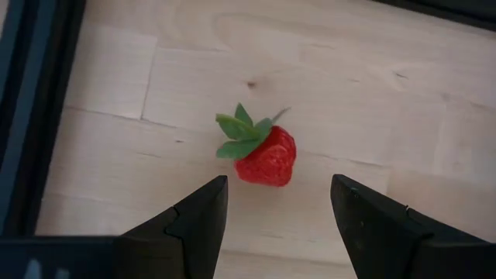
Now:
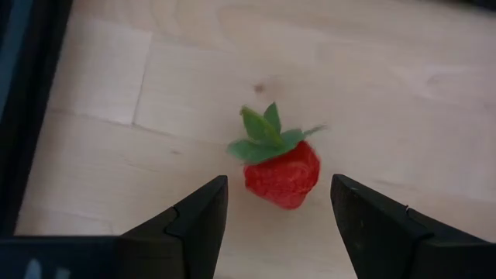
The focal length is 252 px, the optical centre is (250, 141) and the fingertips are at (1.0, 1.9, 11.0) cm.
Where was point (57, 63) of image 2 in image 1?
[72, 67]
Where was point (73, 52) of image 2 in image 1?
[85, 57]
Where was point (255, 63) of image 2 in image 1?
[247, 62]
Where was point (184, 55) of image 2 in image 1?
[185, 57]
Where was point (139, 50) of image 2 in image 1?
[145, 53]
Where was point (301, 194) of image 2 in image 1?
[286, 170]
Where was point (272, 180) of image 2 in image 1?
[258, 165]
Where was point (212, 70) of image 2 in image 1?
[210, 69]
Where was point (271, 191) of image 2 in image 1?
[260, 175]
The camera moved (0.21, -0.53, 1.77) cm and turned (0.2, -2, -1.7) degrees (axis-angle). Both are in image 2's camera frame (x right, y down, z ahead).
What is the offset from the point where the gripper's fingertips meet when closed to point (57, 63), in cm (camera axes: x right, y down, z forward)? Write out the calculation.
Same point in image 1: (72, 67)
Lens distortion: small
Corrected for the turn = (72, 67) rotated by (-0.2, 2, 1.7) degrees = (87, 65)
Parallax in x = 87 - 57 = 30 px
Pixels from centre = 87 - 250 = -163 px
Depth = (focal length * move right - pixels from centre * move ahead) / parallax = (252 * 0.21 - (-163) * 1.77) / 30 = (52.92 - (-288.51)) / 30 = 341.43 / 30 = 11.4 cm
Right of the camera ~ -8.9 cm
Down from the camera ~ -3.6 cm
From the fingertips = (right, down, depth) - fingertips = (-8.9, -3.6, 11.4) - (1.0, 1.9, 11.0) = (-9.9, -5.5, 0.4) cm
Between the fingers? no
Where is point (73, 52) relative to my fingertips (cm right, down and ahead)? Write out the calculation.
Same point in image 1: (85, 57)
Lens distortion: small
Corrected for the turn = (85, 57) rotated by (-0.2, 2, 1.7) degrees = (100, 55)
Parallax in x = 100 - 73 = 27 px
Pixels from centre = 100 - 250 = -150 px
Depth = (focal length * move right - pixels from centre * move ahead) / parallax = (252 * 0.21 - (-150) * 1.77) / 27 = (52.92 - (-265.5)) / 27 = 318.42 / 27 = 11.8 cm
Right of the camera ~ -8.4 cm
Down from the camera ~ -4.3 cm
From the fingertips = (right, down, depth) - fingertips = (-8.4, -4.3, 11.8) - (1.0, 1.9, 11.0) = (-9.4, -6.2, 0.8) cm
Between the fingers? no
